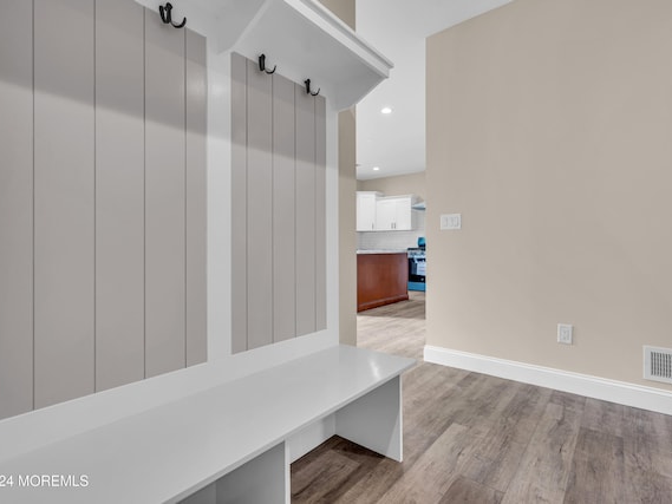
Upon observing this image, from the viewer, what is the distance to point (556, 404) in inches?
77.5

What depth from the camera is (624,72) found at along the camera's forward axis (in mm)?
1952

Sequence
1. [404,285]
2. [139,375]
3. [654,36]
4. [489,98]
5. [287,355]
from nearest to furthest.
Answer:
[139,375] < [287,355] < [654,36] < [489,98] < [404,285]

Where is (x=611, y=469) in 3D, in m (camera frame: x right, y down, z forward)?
(1.13, 0.89, 1.37)

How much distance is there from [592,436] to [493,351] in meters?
0.85

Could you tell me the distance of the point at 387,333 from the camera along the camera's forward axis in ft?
12.1

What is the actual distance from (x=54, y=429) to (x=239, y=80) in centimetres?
113

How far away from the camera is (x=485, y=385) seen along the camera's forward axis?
2266 mm

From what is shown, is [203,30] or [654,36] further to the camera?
[654,36]

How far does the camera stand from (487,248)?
2468 mm

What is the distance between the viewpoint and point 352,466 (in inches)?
56.3

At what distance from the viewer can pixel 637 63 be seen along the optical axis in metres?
1.91

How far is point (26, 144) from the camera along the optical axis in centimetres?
79

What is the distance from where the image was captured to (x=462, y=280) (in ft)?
8.54

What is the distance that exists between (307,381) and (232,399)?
0.85ft

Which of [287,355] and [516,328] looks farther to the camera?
[516,328]

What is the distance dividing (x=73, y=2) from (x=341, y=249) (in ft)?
4.00

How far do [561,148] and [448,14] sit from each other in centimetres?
130

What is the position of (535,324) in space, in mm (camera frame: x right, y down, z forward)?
(1349, 487, 2269)

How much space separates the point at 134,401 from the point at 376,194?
759cm

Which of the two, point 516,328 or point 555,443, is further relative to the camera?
point 516,328

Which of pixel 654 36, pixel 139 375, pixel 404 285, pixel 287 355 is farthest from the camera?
pixel 404 285

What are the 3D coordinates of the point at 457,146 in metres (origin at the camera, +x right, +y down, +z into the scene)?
(0.95, -0.81, 2.63)
